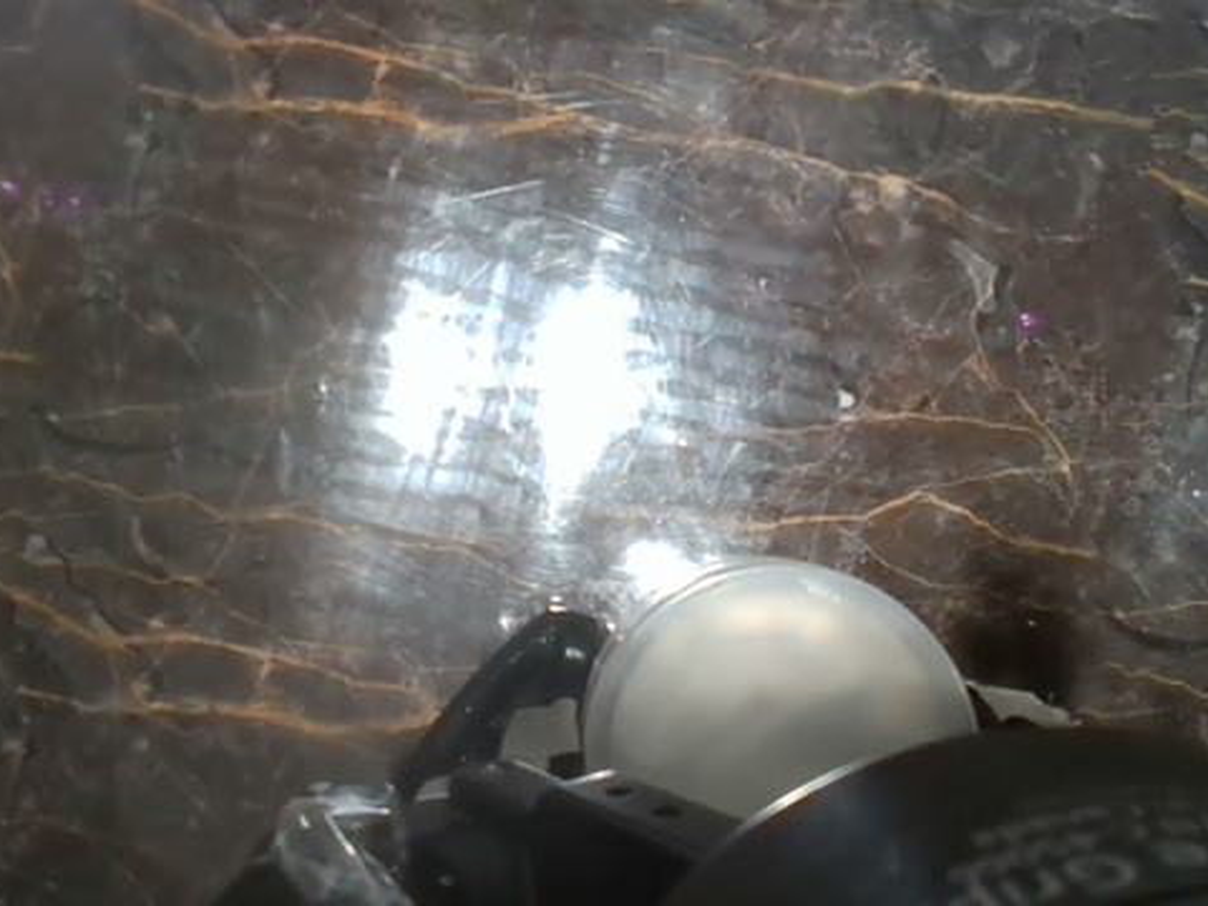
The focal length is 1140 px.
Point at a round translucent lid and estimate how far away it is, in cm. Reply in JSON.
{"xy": [778, 678], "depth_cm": 19.3}
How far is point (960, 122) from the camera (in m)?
0.279
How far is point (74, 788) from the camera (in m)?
0.268
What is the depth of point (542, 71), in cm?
27.9
